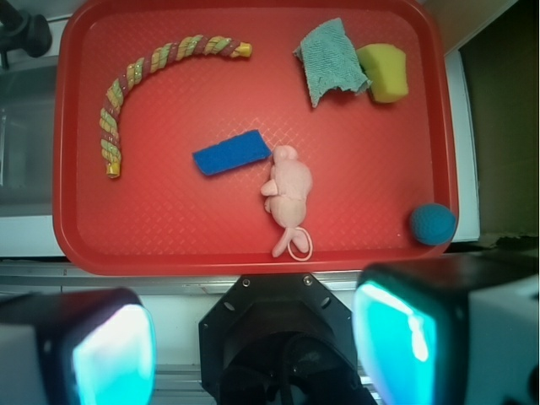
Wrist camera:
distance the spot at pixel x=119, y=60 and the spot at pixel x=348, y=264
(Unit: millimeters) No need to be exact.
Roughly 318 millimetres.

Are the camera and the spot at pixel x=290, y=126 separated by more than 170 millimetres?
Yes.

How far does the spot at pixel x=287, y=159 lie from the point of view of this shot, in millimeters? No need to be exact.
Roughly 264 millimetres.

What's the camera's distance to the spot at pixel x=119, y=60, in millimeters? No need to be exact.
Roughly 285 millimetres.

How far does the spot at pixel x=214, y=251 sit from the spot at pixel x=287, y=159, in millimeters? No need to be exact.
Roughly 115 millimetres.

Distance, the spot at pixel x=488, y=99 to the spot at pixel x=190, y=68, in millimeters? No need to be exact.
Roughly 321 millimetres.

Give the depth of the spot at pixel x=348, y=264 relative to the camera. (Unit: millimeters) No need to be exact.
Roughly 269 millimetres.

